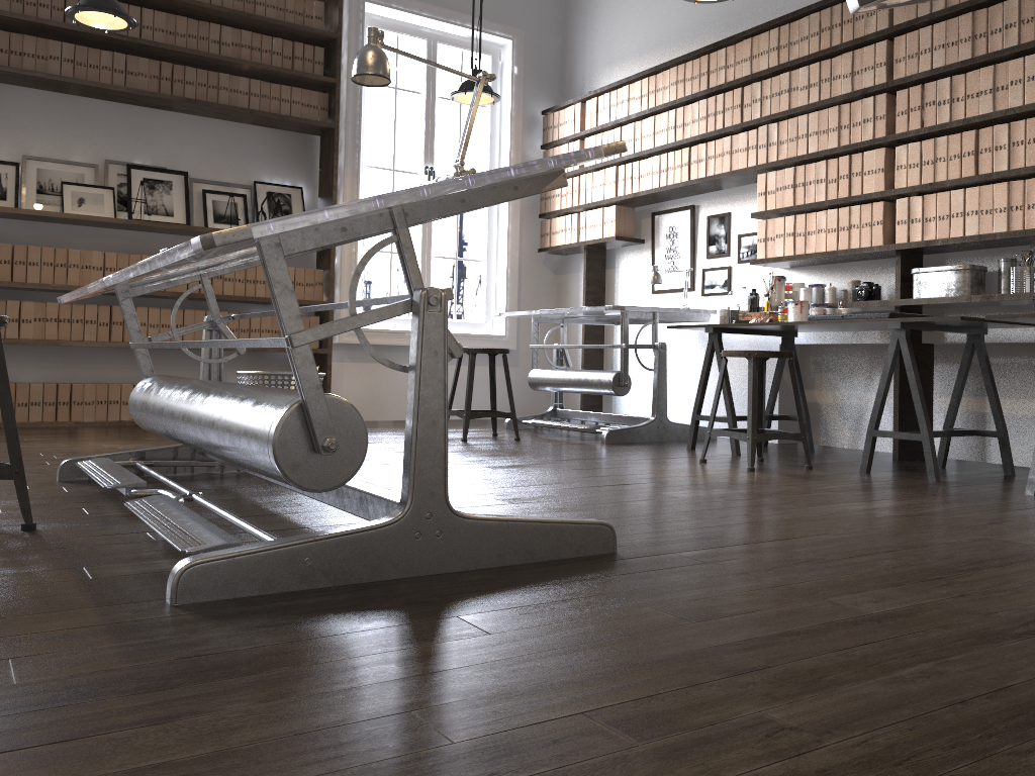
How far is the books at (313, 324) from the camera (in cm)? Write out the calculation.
Opposite edges: (314, 315), (314, 349)
Physical size ~ 23.6 cm
Size in pixels = 349 - 315 = 34 px
Focal length ~ 900 px
Depth = focal length * physical size / size in pixels = 900 * 23.6 / 34 = 624.7 cm
